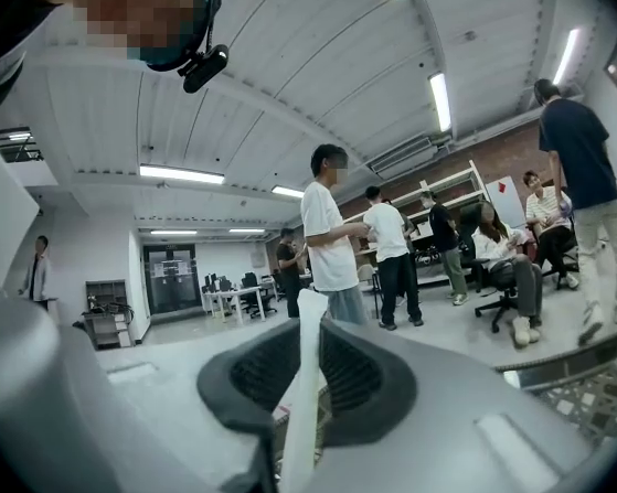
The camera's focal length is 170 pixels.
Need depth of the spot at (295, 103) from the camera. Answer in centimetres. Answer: 167.6 centimetres
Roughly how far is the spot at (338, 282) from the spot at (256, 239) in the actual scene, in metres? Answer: 5.901 metres
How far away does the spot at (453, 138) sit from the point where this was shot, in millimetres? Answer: 2255 millimetres
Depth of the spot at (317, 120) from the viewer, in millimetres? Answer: 2023 millimetres
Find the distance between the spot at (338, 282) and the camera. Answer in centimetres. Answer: 86.5 centimetres
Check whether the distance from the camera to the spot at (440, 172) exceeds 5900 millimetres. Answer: nope
